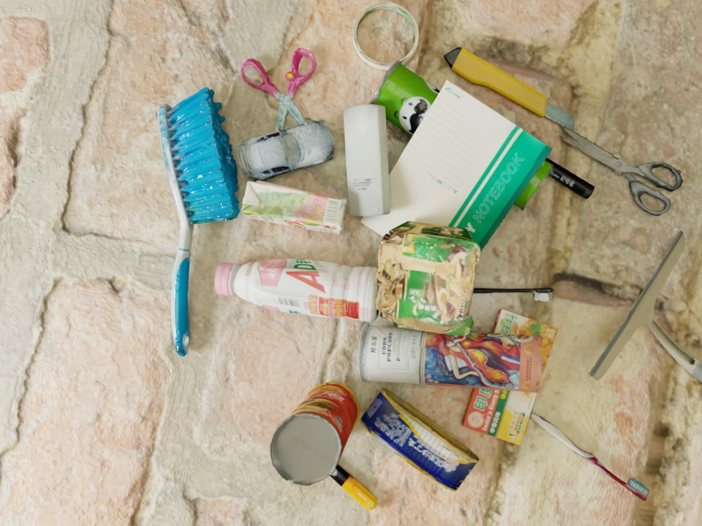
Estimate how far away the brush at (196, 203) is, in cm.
82.0
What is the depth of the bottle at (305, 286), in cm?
81.9
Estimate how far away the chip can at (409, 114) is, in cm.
84.1
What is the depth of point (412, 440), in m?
0.789
